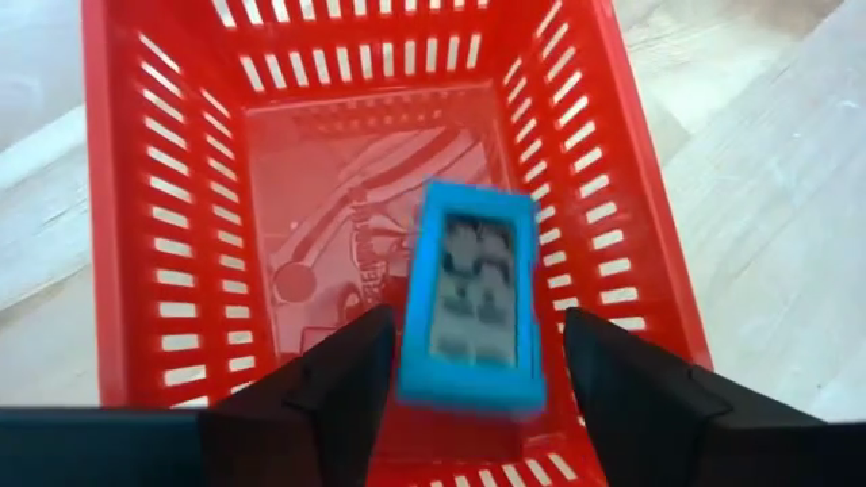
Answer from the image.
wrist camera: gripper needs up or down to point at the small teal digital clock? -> up
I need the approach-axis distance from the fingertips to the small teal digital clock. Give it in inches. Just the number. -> 0.7
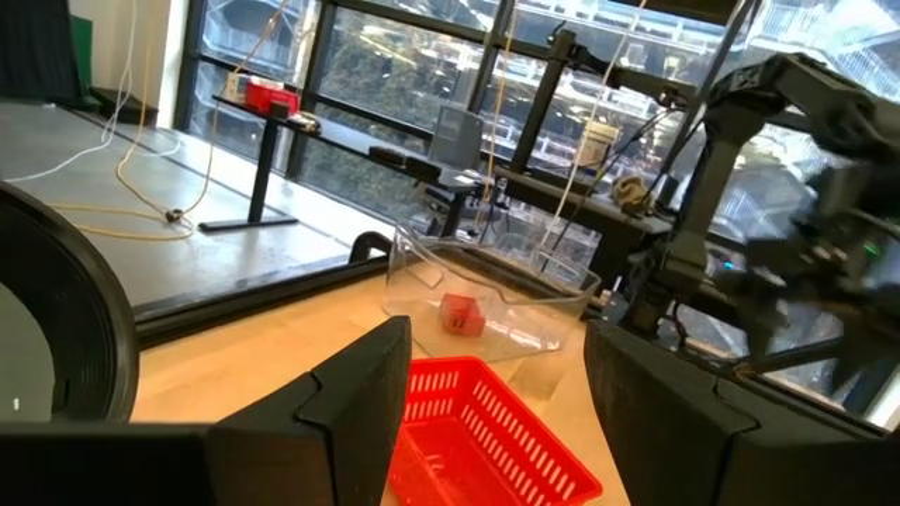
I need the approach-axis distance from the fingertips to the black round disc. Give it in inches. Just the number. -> 1.4
